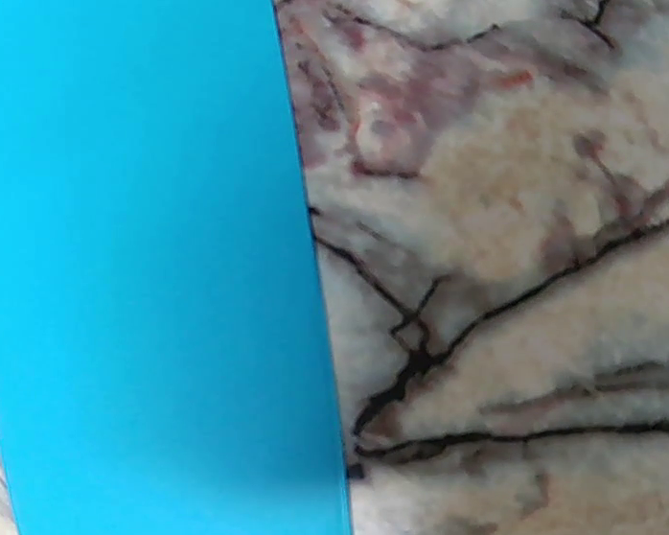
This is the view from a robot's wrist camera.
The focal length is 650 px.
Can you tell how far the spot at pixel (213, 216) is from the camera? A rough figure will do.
0.12 metres
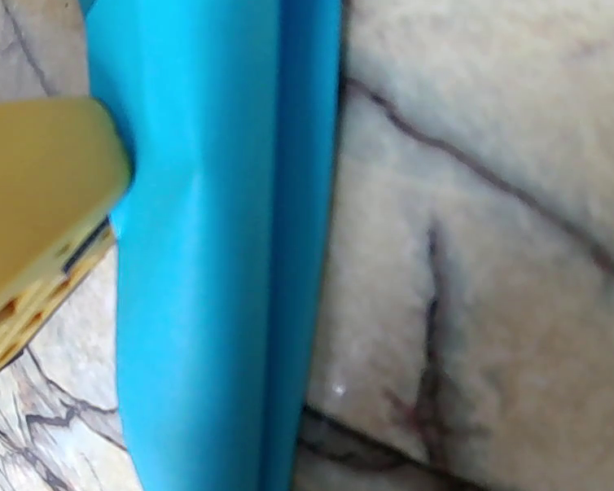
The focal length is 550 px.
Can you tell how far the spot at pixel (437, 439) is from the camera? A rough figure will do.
0.07 metres
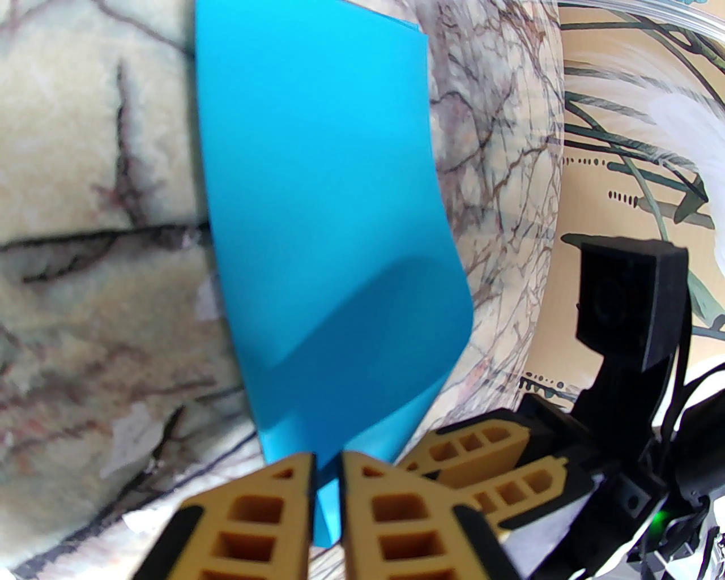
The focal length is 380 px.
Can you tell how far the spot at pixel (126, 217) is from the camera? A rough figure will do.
0.06 metres
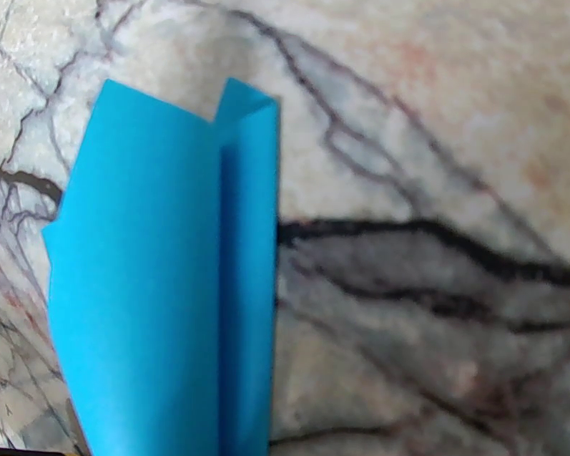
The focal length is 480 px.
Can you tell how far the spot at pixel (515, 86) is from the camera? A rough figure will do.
0.05 metres
